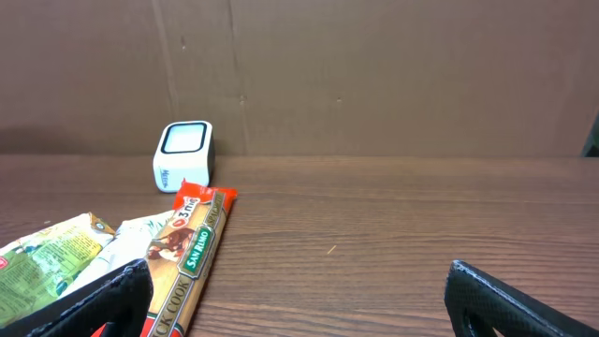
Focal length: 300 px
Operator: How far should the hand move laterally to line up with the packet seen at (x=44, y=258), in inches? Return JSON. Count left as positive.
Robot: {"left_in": 9.3}
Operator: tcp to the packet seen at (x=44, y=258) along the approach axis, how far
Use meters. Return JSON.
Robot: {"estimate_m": 0.145}
